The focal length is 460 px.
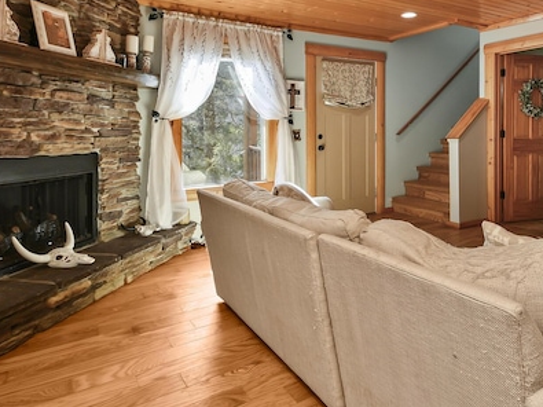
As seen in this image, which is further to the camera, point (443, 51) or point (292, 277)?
point (443, 51)

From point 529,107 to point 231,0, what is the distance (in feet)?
11.3

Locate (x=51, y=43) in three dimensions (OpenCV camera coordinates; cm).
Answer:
(-141, -105, 315)

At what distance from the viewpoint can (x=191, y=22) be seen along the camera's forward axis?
4448 mm

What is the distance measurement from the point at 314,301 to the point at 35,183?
2.48 m

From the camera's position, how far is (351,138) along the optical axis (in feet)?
18.0

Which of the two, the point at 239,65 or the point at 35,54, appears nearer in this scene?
the point at 35,54

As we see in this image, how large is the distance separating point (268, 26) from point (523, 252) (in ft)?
13.9

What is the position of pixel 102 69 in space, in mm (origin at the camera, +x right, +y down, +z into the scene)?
(-1203, -975, 3475)

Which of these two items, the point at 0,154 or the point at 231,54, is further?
the point at 231,54

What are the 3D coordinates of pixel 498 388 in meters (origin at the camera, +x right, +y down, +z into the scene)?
(0.50, 0.41, 0.99)

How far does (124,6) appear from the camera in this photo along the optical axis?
4024 mm

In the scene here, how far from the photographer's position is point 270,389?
6.89 ft

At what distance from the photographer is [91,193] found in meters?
3.82

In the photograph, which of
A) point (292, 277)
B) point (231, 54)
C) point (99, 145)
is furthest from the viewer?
point (231, 54)

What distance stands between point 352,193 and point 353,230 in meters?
4.06

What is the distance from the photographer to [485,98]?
193 inches

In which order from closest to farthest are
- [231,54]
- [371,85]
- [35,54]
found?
[35,54] < [231,54] < [371,85]

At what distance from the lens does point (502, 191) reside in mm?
4983

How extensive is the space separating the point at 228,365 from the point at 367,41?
4372 mm

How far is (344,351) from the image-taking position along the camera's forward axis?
1646 millimetres

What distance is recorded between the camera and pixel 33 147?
3.20m

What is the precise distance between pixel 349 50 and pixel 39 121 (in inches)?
136
